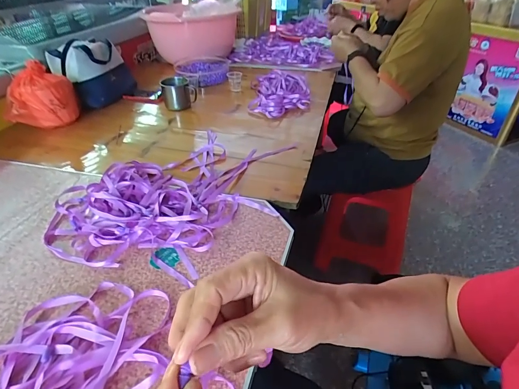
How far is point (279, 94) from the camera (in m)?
1.03
